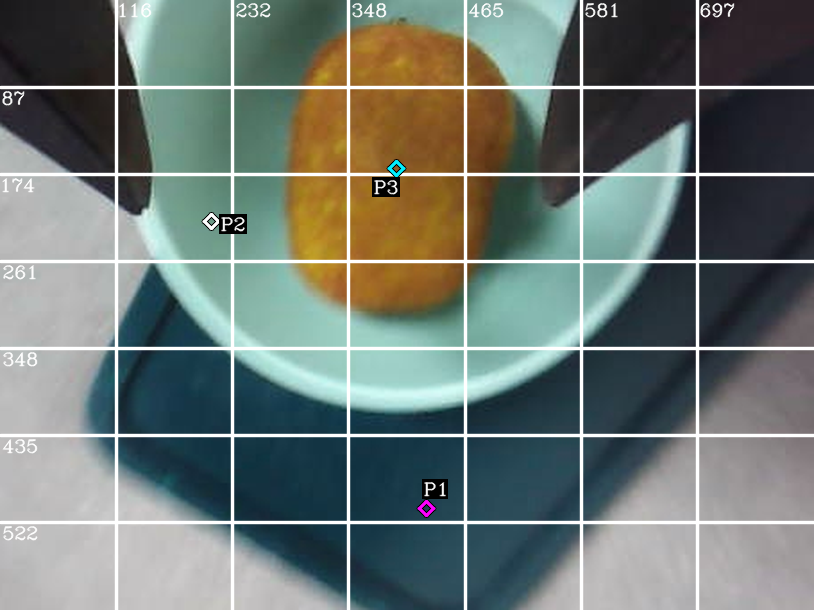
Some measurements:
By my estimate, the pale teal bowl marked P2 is 0.211 metres from the camera.
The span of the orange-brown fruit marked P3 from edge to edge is 0.052 metres.
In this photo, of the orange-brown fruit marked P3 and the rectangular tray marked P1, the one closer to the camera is the orange-brown fruit.
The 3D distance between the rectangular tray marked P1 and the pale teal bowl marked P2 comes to 0.126 metres.
